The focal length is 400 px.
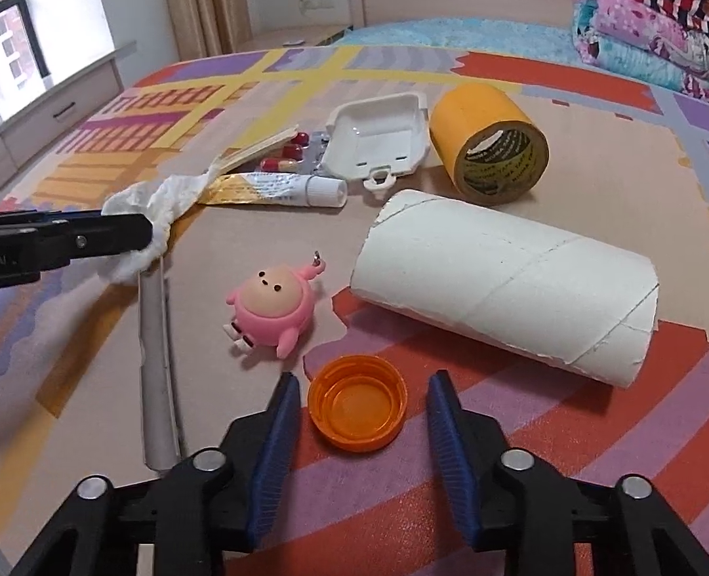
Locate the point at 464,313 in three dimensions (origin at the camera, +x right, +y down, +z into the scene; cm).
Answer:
(3.4, 0.8, 12.1)

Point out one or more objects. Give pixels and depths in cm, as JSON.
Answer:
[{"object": "orange bottle cap", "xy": [357, 403], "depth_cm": 12.7}, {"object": "cardboard tube", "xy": [510, 287], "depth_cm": 11.5}]

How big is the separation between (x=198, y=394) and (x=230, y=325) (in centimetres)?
3.0

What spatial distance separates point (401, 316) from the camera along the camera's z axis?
5.96 inches

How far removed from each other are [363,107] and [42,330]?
0.22 meters

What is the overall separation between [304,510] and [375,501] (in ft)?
0.07

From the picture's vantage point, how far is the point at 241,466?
0.08 metres

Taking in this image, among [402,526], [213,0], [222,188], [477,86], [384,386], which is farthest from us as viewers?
[213,0]

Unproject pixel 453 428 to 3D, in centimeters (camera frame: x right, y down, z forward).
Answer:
(2.4, 3.4, 9.1)

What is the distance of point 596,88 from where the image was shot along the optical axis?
0.26 meters

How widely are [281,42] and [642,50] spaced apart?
5.021 feet

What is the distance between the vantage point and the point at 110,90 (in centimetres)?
127.5

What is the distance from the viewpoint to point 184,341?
15.7 centimetres

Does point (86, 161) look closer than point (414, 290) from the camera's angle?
No

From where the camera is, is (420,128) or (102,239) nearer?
(102,239)

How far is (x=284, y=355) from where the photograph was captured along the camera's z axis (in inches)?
5.32

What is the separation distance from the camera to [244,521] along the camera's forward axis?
6.2cm

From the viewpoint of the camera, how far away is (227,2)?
1.46 metres
